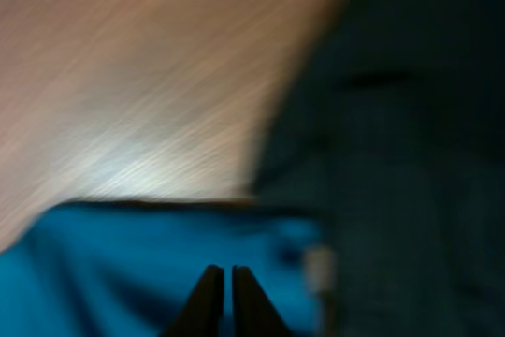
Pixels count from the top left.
[INFO] the blue cloth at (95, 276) or the fabric at (395, 155) nearest fingertips: the fabric
